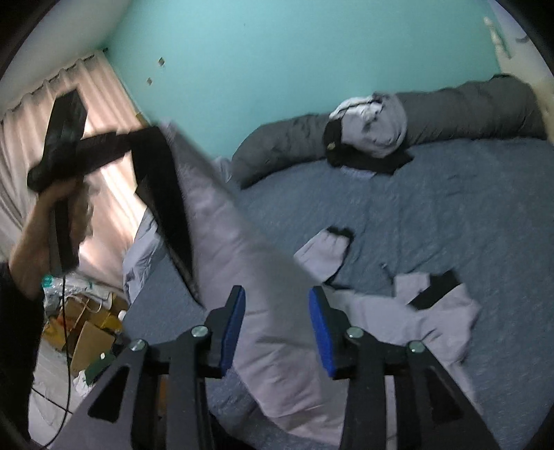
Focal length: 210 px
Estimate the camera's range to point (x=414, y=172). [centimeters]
around 58.5 cm
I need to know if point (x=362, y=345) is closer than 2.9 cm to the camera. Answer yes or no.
no
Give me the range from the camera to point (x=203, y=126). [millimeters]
around 1450 mm
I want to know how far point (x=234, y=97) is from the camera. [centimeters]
around 117.7 cm
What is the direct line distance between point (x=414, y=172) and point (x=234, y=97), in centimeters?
around 119.3 cm
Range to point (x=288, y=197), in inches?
around 33.7 in
